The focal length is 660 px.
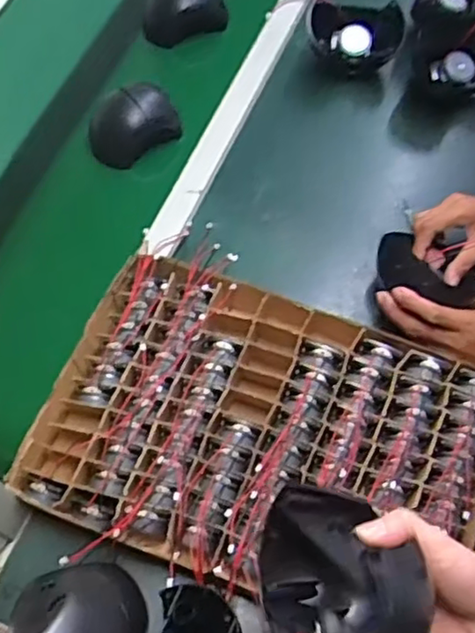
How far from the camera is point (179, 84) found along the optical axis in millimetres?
1017

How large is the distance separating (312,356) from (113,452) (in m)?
0.242

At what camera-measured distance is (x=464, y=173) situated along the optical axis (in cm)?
95.3

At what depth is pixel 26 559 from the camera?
2.140ft

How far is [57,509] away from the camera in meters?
0.641

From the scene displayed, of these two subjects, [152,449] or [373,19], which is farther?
[373,19]

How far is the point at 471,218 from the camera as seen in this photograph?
0.764 m

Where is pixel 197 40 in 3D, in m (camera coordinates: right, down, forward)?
(-0.063, -0.419, 1.067)

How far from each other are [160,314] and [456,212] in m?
0.353

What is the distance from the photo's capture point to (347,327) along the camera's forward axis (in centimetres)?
74.0

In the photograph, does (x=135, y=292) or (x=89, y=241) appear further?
(x=89, y=241)

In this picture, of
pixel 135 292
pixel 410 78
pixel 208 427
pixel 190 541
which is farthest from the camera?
pixel 410 78

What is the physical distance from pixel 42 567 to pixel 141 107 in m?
0.598

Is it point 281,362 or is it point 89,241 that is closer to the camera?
point 281,362

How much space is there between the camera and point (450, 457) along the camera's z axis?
0.664 metres

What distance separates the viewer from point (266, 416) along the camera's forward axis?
2.261 ft

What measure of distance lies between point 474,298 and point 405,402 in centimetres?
15.3

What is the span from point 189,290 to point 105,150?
0.299 metres

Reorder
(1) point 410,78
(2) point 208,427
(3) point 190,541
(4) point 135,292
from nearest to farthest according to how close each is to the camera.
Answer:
(3) point 190,541, (2) point 208,427, (4) point 135,292, (1) point 410,78

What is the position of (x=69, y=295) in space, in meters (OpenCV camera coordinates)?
(-0.265, -0.031, 1.046)

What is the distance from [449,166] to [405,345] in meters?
0.340

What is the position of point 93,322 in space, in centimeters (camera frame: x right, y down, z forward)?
(-16.4, 0.9, 75.0)

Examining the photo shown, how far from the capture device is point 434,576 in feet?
1.248
